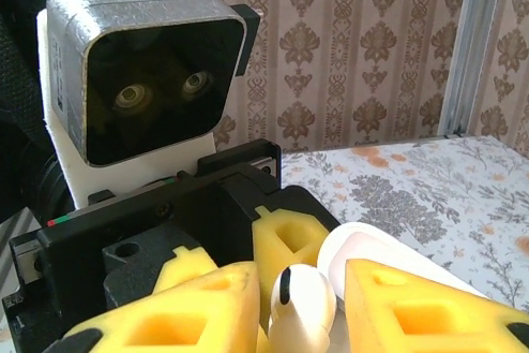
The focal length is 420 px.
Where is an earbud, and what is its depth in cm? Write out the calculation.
Location: (299, 320)
Opposite edges: (271, 314), (331, 326)
Size in the image = sqrt((331 - 271)**2 + (326 - 314)**2) = 61 px
Real size ~ 1.3 cm
Distance = focal length * real size / size in the image = 420 * 1.3 / 61 = 9.0 cm
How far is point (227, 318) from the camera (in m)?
0.067
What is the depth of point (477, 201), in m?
0.563
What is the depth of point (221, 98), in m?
0.146
